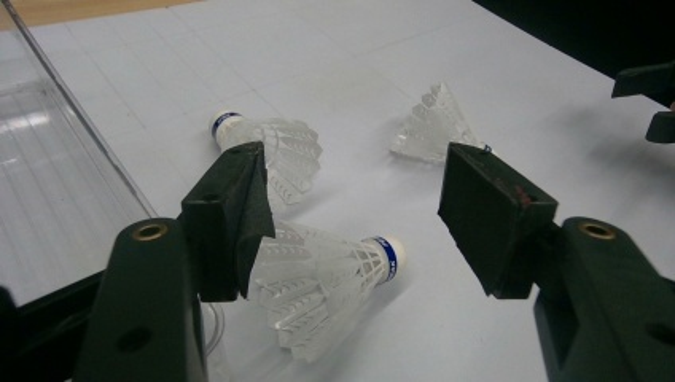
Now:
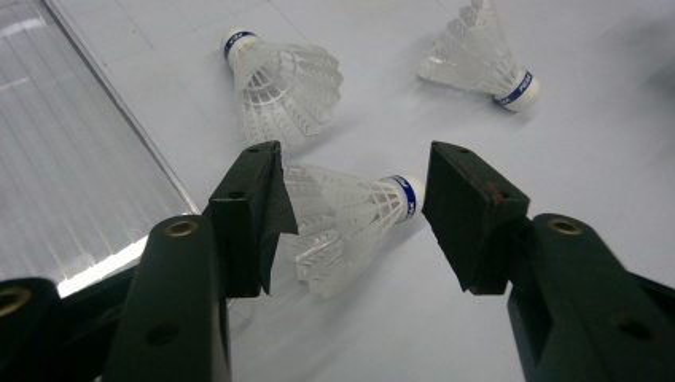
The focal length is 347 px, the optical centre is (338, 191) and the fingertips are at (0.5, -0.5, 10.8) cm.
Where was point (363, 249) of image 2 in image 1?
[347, 304]
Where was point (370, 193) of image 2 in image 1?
[351, 249]
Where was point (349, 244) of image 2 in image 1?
[332, 297]
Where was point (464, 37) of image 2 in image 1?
[427, 116]
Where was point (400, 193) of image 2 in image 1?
[381, 252]
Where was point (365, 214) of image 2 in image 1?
[347, 267]
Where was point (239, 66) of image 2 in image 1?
[226, 140]
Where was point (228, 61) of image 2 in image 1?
[215, 138]
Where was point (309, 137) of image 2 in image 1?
[291, 205]
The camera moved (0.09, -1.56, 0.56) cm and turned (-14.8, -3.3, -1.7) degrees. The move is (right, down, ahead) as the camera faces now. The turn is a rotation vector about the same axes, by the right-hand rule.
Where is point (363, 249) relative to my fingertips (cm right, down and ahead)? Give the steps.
Match in image 1: (347, 304)
Lens distortion: small
Without the rotation = (347, 304) rotated by (14.8, 3.3, 1.7) degrees = (364, 211)
Parallax in y = 211 - 249 = -38 px
Pixels from centre = 211 - 191 = 20 px
Depth = (focal length * move down - pixels from centre * move ahead) / parallax = (347 * (-1.56) - 20 * 0.56) / (-38) = (-541.32 - 11.2) / (-38) = -552.52 / (-38) = 14.5 cm
Right of the camera = (x - centre x) * depth / focal length = (363 - 338) * 14.5 / 347 = 1.0 cm
Down from the camera = (y - centre y) * depth / focal length = (249 - 191) * 14.5 / 347 = 2.4 cm
Offset = (right, down, depth) - fingertips = (1.0, 2.4, 14.5) - (0.5, -0.5, 10.8) = (0.5, 2.9, 3.7) cm
Between the fingers? no
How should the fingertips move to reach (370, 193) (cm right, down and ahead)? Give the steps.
Match in image 1: (351, 249)
Lens distortion: small
Without the rotation = (351, 249) rotated by (14.8, 3.3, 1.7) degrees = (371, 159)
Parallax in y = 159 - 193 = -34 px
Pixels from centre = 159 - 191 = -32 px
Depth = (focal length * move down - pixels from centre * move ahead) / parallax = (347 * (-1.56) - (-32) * 0.56) / (-34) = (-541.32 - (-17.92)) / (-34) = -523.4 / (-34) = 15.4 cm
Right of the camera = (x - centre x) * depth / focal length = (370 - 338) * 15.4 / 347 = 1.4 cm
Down from the camera = (y - centre y) * depth / focal length = (193 - 191) * 15.4 / 347 = 0.1 cm
Offset = (right, down, depth) - fingertips = (1.4, 0.1, 15.4) - (0.5, -0.5, 10.8) = (0.9, 0.6, 4.6) cm
Between the fingers? no
